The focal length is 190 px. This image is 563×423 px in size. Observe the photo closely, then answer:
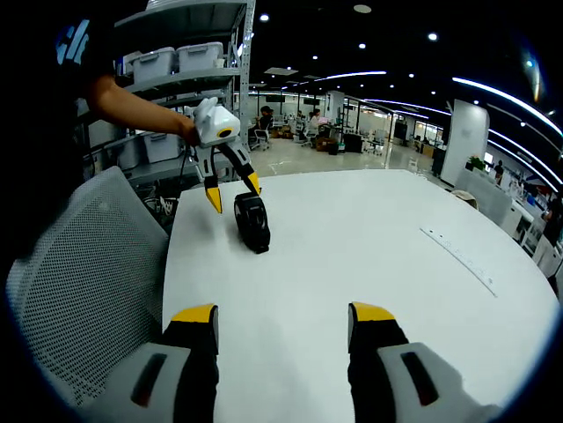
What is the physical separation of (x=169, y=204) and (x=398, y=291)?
1077mm

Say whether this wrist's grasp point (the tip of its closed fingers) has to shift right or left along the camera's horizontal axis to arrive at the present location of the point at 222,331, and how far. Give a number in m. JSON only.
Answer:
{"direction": "left", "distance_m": 0.081}

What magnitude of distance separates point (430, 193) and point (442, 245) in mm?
431

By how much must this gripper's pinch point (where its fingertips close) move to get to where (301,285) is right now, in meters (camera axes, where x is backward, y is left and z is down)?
(-0.134, -0.020, 0.038)

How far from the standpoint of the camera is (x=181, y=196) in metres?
0.507

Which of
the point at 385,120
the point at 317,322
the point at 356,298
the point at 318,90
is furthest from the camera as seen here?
the point at 318,90

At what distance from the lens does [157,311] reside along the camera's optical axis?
0.223 metres

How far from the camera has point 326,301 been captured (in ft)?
0.774

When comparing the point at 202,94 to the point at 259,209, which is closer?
the point at 259,209

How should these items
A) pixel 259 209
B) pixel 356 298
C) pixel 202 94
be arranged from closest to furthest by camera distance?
1. pixel 356 298
2. pixel 259 209
3. pixel 202 94

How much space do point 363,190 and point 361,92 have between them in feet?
21.754

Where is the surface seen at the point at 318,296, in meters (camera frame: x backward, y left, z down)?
(-0.244, -0.047, 0.111)

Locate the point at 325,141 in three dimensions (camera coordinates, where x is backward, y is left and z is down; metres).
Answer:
(-4.463, -1.071, -1.986)

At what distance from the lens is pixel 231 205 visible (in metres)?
0.461

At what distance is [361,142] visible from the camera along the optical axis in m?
4.663

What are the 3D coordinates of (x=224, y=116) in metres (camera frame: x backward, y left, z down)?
(-0.267, 0.100, -0.169)

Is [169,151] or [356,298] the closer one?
[356,298]

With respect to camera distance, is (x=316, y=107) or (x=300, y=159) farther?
(x=316, y=107)

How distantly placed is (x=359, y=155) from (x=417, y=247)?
16.162 feet

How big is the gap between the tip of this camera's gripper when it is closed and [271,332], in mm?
106

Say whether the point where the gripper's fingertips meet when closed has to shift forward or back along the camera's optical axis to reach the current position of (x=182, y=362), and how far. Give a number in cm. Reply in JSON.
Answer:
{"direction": "back", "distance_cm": 7.9}

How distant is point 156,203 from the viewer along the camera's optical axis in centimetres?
84.8

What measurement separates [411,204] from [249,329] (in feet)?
1.965

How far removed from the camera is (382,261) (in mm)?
302

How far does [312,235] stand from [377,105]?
6.838 m

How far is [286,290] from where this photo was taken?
25.3cm

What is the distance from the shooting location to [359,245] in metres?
0.342
